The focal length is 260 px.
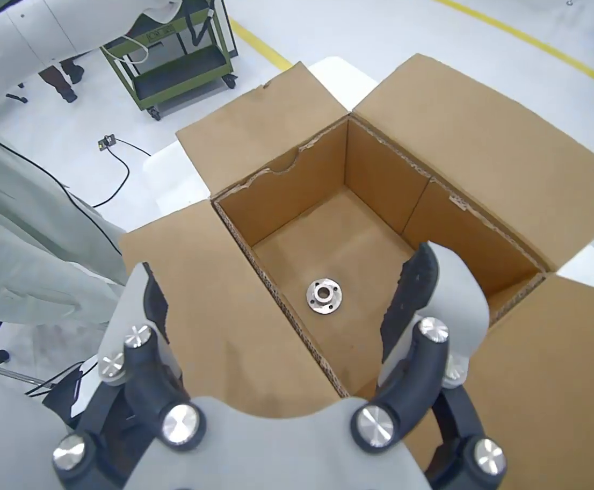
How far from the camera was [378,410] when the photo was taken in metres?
0.058

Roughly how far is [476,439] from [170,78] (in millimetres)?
2136

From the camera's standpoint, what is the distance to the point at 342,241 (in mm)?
446

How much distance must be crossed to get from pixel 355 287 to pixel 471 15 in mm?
2662

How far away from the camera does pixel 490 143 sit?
283mm

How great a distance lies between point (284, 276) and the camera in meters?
0.435

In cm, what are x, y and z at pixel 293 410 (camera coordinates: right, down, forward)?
(-0.4, 14.2, 21.5)

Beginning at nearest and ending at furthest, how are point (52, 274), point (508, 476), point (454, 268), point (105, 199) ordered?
point (454, 268) → point (508, 476) → point (52, 274) → point (105, 199)

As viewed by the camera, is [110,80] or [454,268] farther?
[110,80]

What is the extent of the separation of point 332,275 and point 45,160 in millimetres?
2258

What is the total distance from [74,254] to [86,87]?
226.9 cm

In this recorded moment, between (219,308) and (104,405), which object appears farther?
(219,308)

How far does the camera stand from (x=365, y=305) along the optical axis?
397 mm

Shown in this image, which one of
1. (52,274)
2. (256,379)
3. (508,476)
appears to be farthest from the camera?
(52,274)

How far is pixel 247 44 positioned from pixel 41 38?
7.101 ft

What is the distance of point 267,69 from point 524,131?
1934 millimetres

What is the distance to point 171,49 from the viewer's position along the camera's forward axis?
1.611 meters

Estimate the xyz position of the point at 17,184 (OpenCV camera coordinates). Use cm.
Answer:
(-54.0, -11.8, 44.4)

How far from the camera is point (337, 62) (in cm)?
66.8

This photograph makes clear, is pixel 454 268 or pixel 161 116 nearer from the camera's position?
pixel 454 268

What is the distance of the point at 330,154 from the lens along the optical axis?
399 millimetres

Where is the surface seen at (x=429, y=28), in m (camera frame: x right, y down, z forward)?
(0.983, -1.600, 1.824)

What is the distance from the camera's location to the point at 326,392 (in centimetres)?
22.3
